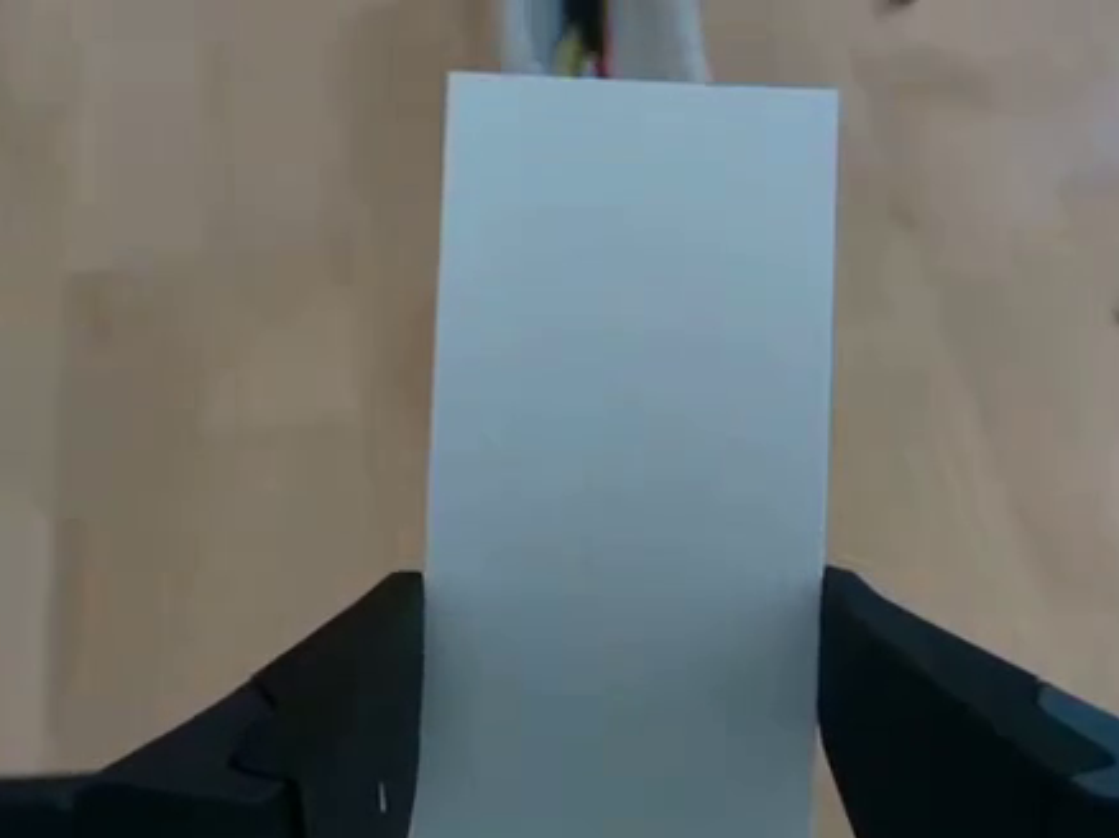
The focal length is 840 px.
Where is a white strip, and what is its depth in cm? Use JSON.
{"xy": [637, 318], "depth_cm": 10.5}
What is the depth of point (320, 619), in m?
0.213
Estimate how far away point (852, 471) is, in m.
0.227
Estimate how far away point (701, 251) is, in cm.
10.5
